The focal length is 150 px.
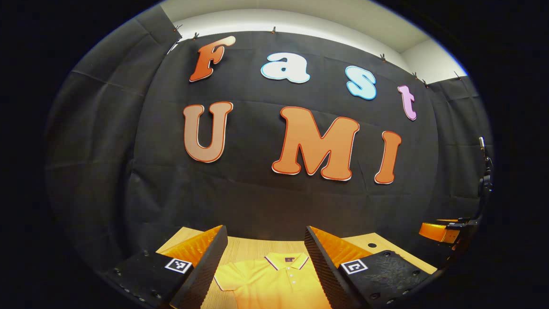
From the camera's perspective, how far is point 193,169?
662 millimetres

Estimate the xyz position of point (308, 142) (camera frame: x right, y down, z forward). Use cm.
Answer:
(14.5, -5.8, 64.2)

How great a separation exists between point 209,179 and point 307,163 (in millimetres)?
456

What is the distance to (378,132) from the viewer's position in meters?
0.659

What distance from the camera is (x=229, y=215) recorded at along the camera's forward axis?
0.645 meters

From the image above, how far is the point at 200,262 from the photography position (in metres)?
0.065

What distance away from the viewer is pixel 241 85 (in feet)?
2.154

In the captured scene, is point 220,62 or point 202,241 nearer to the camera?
point 202,241

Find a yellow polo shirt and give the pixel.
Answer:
[274,288]

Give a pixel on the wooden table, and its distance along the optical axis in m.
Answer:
(243, 248), 0.513 m

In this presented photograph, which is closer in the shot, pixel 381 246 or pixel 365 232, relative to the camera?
pixel 381 246

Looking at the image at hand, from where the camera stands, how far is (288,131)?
64.4 cm

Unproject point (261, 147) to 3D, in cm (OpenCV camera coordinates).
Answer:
(-5.5, -3.4, 64.8)

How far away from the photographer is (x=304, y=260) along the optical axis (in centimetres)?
44.6

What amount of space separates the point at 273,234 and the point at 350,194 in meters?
0.434

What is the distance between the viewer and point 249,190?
0.648 m

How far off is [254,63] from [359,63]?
642mm

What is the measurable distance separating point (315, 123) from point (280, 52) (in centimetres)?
52.2
